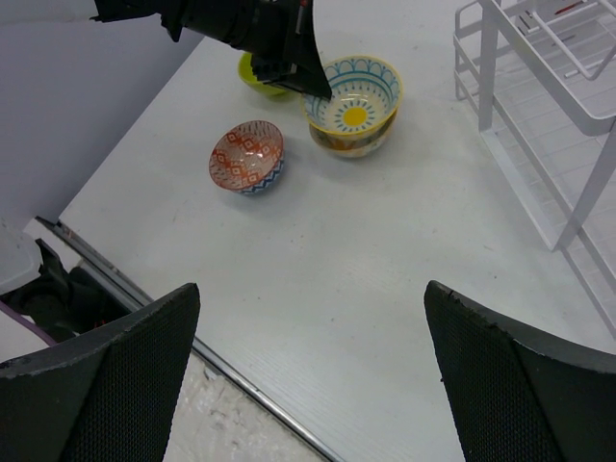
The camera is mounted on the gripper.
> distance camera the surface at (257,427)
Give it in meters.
Roughly 0.418 m
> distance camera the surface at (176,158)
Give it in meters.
Roughly 0.666 m
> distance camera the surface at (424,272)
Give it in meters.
Roughly 0.432 m
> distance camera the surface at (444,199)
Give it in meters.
Roughly 0.461 m
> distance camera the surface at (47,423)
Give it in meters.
Roughly 0.065 m
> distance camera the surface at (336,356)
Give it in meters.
Roughly 0.427 m
